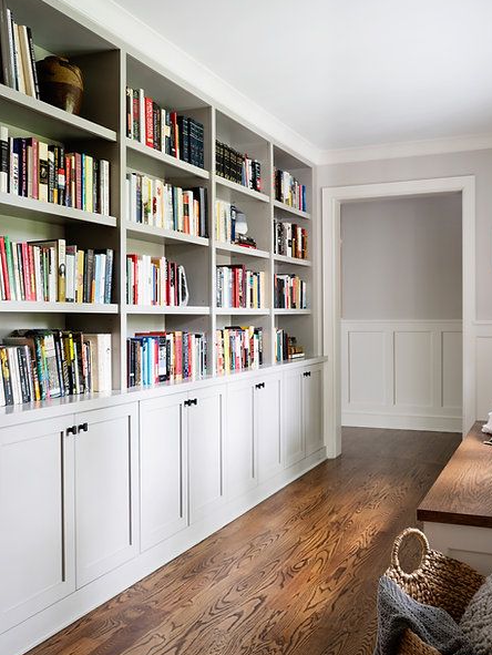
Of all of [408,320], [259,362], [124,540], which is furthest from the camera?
[408,320]

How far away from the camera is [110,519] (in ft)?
9.48

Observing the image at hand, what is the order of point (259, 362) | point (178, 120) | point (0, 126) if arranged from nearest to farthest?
point (0, 126)
point (178, 120)
point (259, 362)

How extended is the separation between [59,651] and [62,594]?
214 millimetres

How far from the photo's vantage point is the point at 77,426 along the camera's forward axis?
266cm

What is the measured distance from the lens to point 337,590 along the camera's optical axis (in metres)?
2.96

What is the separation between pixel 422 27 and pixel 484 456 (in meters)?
2.09

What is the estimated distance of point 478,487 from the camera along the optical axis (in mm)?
2764

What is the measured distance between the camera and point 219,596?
114 inches

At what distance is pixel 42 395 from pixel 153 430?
0.65m

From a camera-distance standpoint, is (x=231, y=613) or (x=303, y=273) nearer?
(x=231, y=613)

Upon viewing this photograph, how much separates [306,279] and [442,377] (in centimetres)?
213

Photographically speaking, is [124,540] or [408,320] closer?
[124,540]

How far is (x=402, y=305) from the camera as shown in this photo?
7.02 meters

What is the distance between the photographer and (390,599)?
73.4 inches

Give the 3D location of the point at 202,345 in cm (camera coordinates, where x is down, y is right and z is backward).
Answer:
(10, -24, -388)

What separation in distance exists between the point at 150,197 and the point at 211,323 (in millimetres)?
860

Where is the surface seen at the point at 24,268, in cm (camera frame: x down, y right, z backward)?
(-22, -84, -262)

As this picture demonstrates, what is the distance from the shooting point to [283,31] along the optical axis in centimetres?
328

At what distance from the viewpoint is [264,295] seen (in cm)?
470

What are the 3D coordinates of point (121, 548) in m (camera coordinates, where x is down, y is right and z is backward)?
(0.93, -0.53, -2.97)

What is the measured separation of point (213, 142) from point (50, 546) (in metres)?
2.35

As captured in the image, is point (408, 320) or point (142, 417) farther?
point (408, 320)
